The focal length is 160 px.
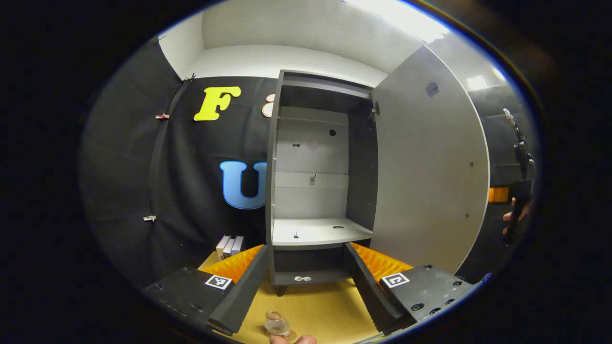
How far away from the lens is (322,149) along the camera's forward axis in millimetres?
723

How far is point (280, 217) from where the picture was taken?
67.7 centimetres

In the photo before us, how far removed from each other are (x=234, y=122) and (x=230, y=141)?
0.143 meters

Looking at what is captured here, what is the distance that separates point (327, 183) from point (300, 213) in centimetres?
20.6

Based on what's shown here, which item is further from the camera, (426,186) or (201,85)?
(201,85)

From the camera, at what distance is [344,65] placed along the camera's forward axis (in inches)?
40.39

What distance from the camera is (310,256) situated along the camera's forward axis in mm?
617

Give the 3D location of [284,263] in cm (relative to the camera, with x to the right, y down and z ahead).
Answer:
(-8.5, 43.0, 55.0)

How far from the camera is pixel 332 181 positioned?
72.2cm

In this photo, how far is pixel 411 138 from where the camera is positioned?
32.8 centimetres

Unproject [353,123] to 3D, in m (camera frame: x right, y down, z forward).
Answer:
(0.243, -0.286, 0.698)

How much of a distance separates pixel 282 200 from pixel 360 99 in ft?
1.961

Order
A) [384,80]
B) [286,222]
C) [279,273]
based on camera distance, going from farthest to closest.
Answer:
[286,222], [279,273], [384,80]

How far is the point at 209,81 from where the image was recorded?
2.485ft

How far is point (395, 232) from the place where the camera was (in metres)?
0.357

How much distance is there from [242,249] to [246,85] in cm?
109.6

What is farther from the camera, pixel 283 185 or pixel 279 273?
pixel 283 185

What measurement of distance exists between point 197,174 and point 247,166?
31.8cm

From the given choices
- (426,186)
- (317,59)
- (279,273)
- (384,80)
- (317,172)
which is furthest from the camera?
(317,59)

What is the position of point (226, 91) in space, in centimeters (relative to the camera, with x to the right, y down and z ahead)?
(-52.4, -63.0, 79.2)

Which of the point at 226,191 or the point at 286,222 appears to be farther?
the point at 226,191

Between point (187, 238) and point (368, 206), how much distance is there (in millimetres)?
1062

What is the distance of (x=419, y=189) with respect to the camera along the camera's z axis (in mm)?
298
